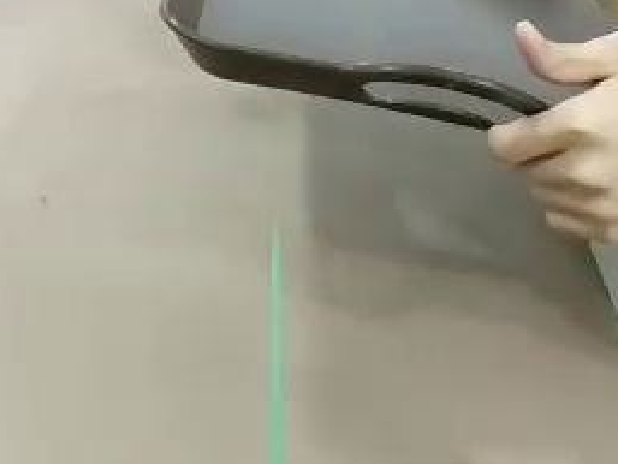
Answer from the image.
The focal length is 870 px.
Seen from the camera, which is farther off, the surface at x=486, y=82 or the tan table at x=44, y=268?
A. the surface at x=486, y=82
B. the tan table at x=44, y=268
B.

